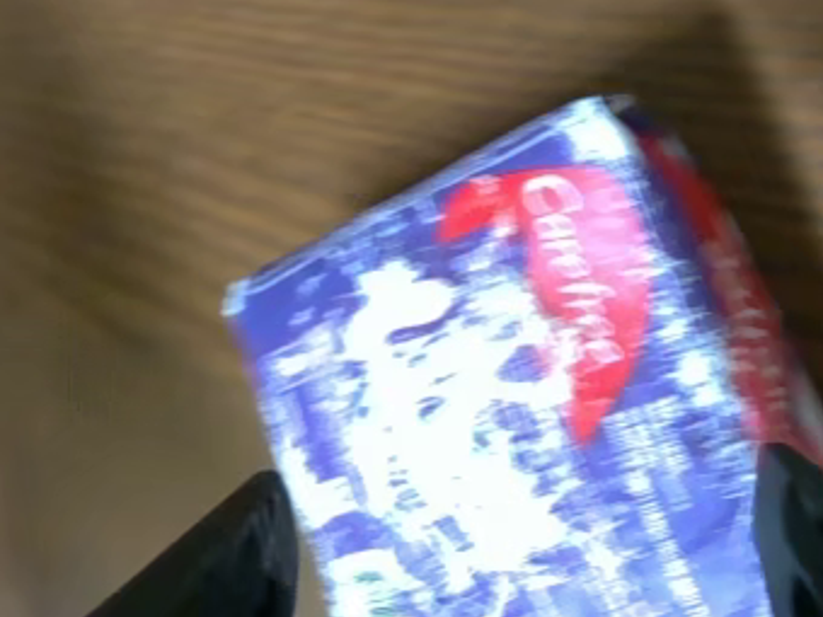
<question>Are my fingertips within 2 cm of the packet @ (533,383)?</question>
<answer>No.</answer>
